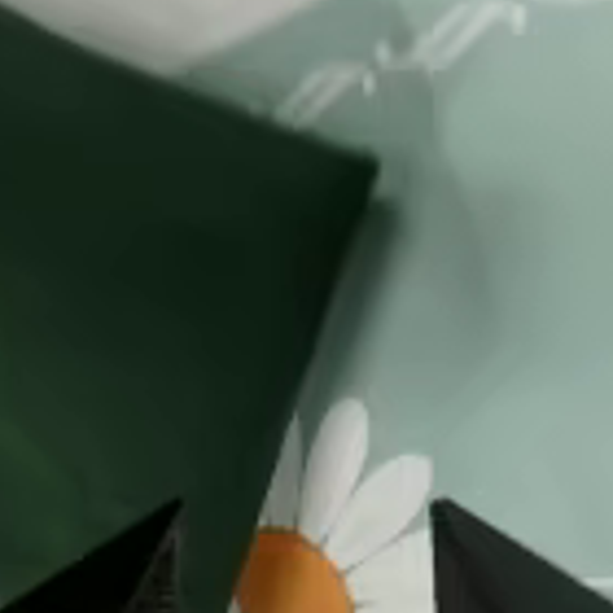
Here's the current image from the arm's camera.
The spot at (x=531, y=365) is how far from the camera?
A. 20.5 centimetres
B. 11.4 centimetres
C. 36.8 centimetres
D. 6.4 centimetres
A
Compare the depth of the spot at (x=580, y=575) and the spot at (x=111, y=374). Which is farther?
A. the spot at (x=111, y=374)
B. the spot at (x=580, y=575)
A
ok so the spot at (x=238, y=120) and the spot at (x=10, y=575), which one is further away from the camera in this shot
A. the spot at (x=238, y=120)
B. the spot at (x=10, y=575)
B
